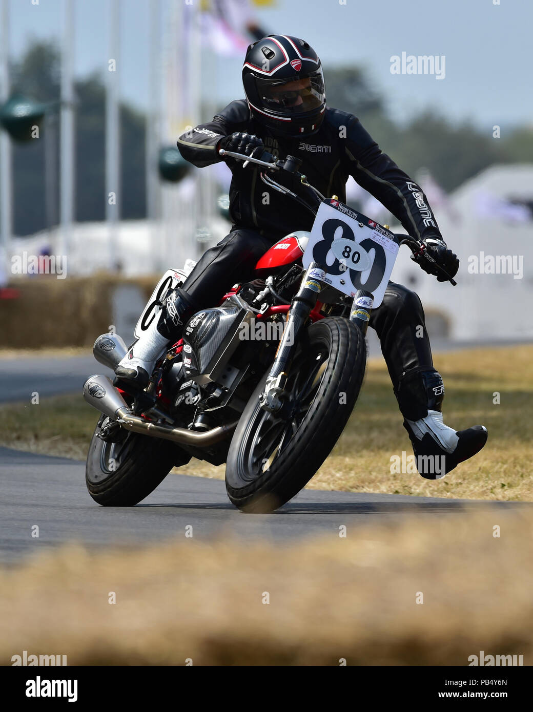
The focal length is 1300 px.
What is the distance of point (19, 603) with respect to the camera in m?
3.03

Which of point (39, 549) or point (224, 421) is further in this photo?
point (224, 421)

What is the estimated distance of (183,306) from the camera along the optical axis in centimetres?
553

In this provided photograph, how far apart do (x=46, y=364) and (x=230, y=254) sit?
15.0 m

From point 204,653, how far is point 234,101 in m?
3.56

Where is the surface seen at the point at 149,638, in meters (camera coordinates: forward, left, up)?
(2.69, 0.24, -0.58)

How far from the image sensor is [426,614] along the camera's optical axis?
2826mm

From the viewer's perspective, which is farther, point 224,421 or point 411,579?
point 224,421

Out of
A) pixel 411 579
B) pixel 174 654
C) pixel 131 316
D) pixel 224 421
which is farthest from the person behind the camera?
pixel 131 316

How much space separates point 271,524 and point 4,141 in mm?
23803

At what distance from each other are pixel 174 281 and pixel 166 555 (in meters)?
2.26

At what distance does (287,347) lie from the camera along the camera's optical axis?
16.3ft

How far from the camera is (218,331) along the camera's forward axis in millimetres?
5234

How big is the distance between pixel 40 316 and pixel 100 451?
20390 mm

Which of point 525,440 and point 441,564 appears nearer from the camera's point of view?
point 441,564

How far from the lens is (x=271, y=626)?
2744mm

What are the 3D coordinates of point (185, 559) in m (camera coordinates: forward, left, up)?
(3.56, 0.22, -0.56)

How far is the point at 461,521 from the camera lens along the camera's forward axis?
431 centimetres

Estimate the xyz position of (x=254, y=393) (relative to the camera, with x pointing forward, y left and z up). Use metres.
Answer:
(5.04, 0.04, -0.15)

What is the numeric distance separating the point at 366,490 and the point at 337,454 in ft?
4.70

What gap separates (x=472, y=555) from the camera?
11.3ft

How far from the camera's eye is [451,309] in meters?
46.8

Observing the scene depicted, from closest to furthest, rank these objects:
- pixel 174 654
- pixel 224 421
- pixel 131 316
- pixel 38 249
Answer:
1. pixel 174 654
2. pixel 224 421
3. pixel 131 316
4. pixel 38 249
